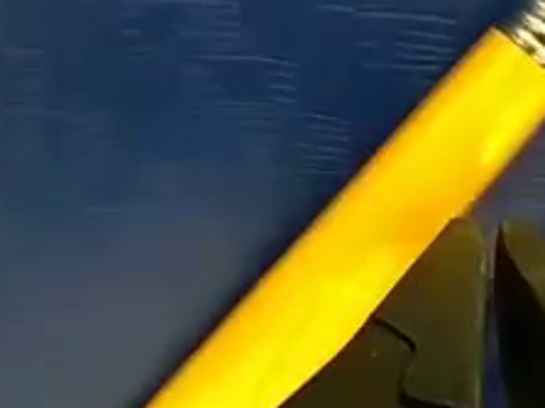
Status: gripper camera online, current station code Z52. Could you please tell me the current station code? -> The current station code is Z52.
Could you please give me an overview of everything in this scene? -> A long, straight yellow-orange object runs diagonally across the view, with a ridged, shiny metallic part at its upper right end. Dark gripper parts are visible at the lower right. Behind them is a dark blue surface with pale streaks.
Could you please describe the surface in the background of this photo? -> It is a dark blue surface with faint, pale streaks on it.
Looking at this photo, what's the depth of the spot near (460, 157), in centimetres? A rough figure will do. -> It's 12 cm away.
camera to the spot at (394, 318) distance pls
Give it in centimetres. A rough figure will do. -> Roughly 8 cm.
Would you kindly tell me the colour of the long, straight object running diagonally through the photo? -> Bright yellow-orange
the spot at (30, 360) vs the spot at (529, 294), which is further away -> That's the spot at (30, 360).
